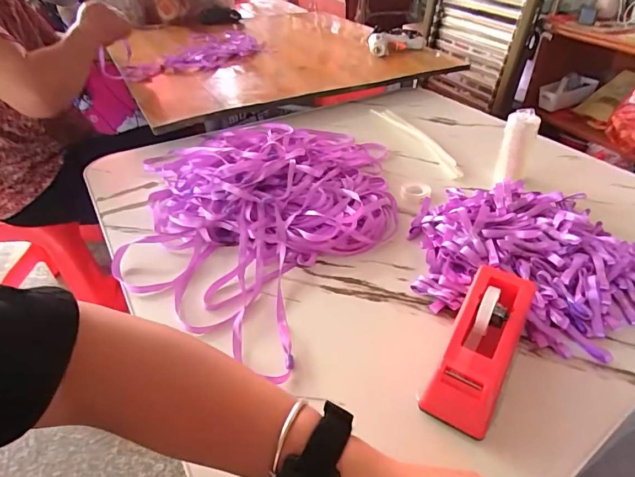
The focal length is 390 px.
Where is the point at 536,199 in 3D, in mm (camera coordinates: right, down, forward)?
(319, -57, 537)

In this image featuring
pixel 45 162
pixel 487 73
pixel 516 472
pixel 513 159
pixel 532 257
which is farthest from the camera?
pixel 487 73

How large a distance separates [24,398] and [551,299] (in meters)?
0.447

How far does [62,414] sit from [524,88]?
2040 millimetres

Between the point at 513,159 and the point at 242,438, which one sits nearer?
the point at 242,438

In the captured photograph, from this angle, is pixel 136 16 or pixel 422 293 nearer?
pixel 422 293

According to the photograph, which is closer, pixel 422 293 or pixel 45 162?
pixel 422 293

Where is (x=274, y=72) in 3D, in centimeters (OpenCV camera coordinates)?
(-10.8, -43.6, 104.5)

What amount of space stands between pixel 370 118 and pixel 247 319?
23.77 inches

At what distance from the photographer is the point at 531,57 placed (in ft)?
5.233

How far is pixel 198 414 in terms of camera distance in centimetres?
26.3

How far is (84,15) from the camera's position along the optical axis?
0.936 m

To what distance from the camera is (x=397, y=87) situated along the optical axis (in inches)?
39.43

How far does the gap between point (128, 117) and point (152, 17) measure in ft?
1.228

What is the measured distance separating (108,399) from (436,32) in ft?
7.069

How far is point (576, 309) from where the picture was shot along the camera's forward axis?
1.324 feet

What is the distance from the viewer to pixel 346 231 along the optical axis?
0.509m

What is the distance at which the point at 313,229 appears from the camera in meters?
0.522

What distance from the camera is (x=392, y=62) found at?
3.703 ft

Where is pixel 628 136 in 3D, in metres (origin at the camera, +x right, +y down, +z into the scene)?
(1.107, -0.363, 1.282)

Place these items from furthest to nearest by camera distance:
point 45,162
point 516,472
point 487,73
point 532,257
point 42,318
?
point 487,73
point 45,162
point 532,257
point 516,472
point 42,318

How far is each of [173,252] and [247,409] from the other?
1.079ft

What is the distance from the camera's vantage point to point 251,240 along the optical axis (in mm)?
546
